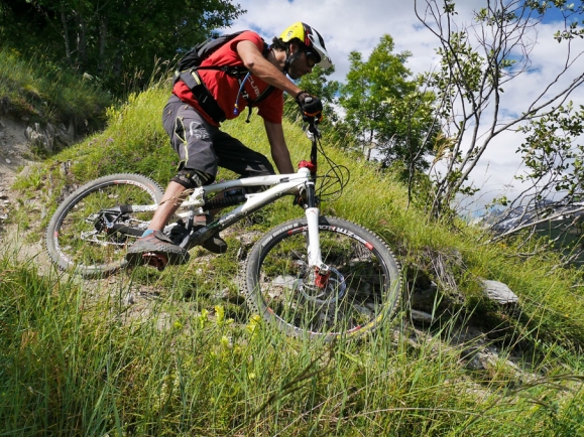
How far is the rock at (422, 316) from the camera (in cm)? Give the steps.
Edge pixels: (409, 313), (432, 319)
Physical size ~ 21.8 cm
Size in the image = sqrt((432 - 409)**2 + (319 - 313)**2) = 24 px
Focal length ~ 480 px
Depth = focal length * physical size / size in the image = 480 * 21.8 / 24 = 436.0 cm
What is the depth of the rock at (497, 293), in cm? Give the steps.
Edge pixels: (482, 283), (518, 300)
Physical size ~ 37.3 cm
Size in the image = sqrt((518 - 482)**2 + (300 - 283)**2) = 40 px
Depth = focal length * physical size / size in the image = 480 * 37.3 / 40 = 447.6 cm
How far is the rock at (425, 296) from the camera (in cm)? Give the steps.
Edge pixels: (431, 281), (431, 311)
Physical size ~ 28.1 cm
Size in the image = 311 - 281 = 30 px
Depth = focal length * physical size / size in the image = 480 * 28.1 / 30 = 449.6 cm
